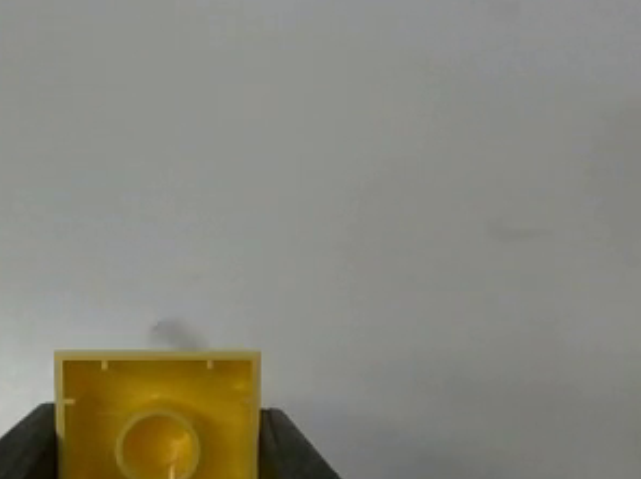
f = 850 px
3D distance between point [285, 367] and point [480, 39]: 13.5 cm
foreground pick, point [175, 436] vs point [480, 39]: point [175, 436]
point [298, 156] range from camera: 30.2 cm
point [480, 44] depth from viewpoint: 31.7 cm
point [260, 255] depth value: 29.2 cm
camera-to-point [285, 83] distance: 30.8 cm
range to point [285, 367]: 28.4 cm
